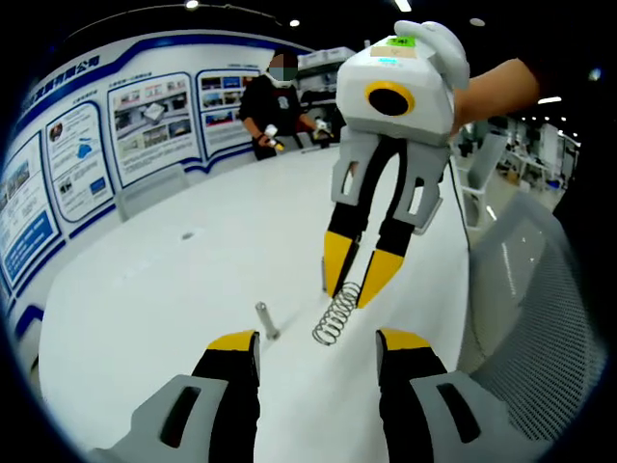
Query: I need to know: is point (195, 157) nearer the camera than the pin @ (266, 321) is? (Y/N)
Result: N
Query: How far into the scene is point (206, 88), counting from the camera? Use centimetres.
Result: 163.9 cm
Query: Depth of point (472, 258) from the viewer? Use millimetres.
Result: 302 mm
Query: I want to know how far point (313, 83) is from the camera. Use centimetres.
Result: 291.3 cm
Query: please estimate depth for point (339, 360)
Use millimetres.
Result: 194 mm
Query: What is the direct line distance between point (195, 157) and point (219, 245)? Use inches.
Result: 81.1 in
